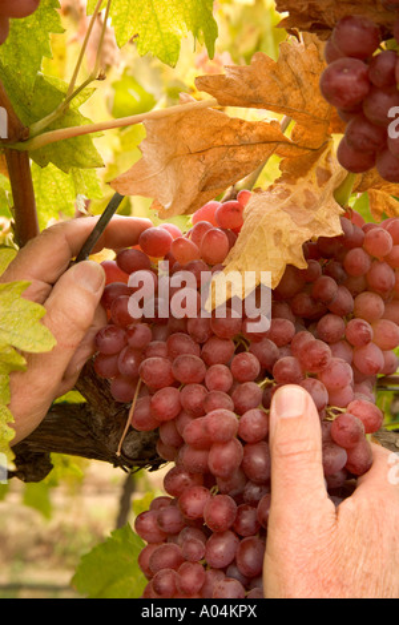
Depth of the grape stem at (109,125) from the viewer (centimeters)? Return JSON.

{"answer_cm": 54.3}

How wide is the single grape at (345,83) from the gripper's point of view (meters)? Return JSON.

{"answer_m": 0.019}

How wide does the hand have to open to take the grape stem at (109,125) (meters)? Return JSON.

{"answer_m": 0.004}

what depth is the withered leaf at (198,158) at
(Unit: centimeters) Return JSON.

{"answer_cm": 53.8}

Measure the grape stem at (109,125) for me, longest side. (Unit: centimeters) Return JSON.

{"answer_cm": 11.3}

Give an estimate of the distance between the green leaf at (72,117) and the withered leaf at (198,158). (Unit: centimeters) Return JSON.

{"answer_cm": 8.5}

